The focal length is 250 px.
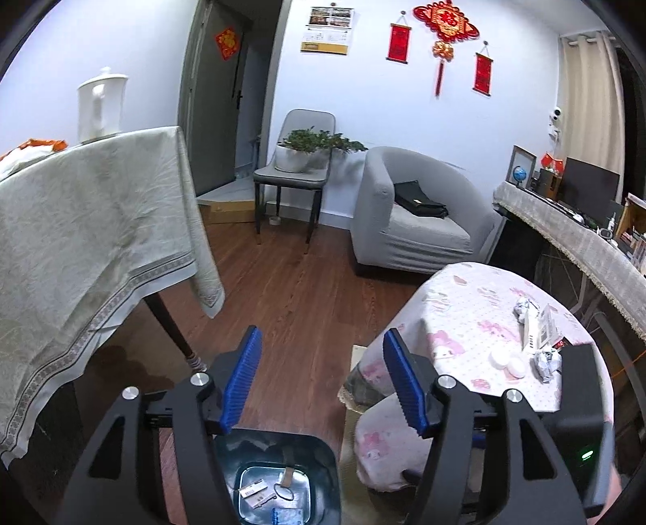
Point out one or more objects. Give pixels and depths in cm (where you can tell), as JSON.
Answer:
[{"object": "bin", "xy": [279, 481]}, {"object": "worktop", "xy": [457, 307], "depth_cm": 34.5}]

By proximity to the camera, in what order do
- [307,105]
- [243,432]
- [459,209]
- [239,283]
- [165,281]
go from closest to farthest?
[243,432]
[165,281]
[239,283]
[459,209]
[307,105]

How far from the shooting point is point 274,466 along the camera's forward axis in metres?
0.483

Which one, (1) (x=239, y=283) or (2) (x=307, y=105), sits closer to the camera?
(1) (x=239, y=283)

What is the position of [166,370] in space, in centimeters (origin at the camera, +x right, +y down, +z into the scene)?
(-53.7, 36.7, 67.3)

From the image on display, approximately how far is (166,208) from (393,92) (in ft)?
5.216

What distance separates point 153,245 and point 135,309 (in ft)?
2.531

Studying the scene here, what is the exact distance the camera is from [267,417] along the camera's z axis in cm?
62.3

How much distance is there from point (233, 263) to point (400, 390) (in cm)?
129.1

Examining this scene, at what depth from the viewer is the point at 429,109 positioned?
132.9cm

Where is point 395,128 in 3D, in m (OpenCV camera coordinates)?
(0.486, -0.897, 1.445)

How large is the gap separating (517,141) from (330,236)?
163.5 cm

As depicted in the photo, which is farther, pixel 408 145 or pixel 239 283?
pixel 408 145

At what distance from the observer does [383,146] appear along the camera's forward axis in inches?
55.95

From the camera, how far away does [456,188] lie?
128.8 centimetres

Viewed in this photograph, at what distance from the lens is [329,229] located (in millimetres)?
1809

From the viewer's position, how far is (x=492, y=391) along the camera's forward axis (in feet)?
0.695

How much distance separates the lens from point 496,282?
1.427ft
